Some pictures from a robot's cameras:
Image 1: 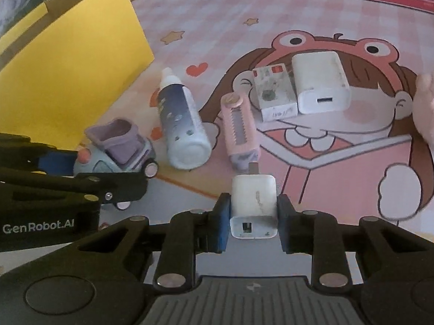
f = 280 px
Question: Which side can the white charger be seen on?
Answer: Right

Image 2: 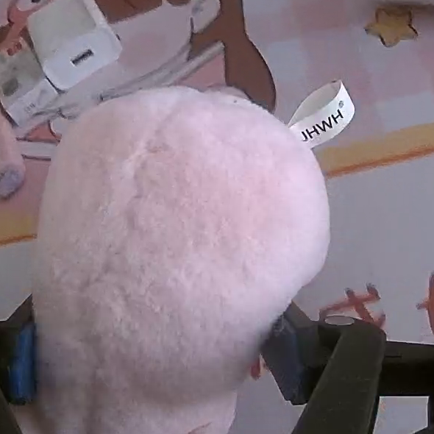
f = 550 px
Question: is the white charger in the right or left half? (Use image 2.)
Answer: Left

